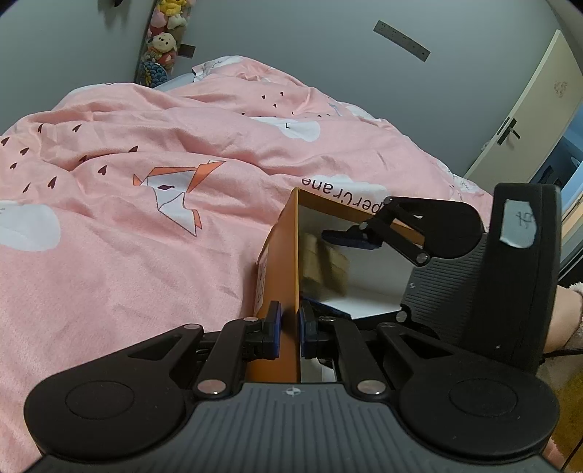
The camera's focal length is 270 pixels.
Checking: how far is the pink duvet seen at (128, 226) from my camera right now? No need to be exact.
It's roughly 22 cm from the lens.
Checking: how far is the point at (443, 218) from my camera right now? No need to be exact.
It's roughly 16 cm from the lens.
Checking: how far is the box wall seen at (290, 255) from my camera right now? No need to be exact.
It's roughly 17 cm from the lens.
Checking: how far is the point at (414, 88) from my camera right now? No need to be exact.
It's roughly 155 cm from the lens.
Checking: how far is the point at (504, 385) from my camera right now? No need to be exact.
It's roughly 5 cm from the lens.
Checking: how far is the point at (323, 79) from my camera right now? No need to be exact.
It's roughly 159 cm from the lens.
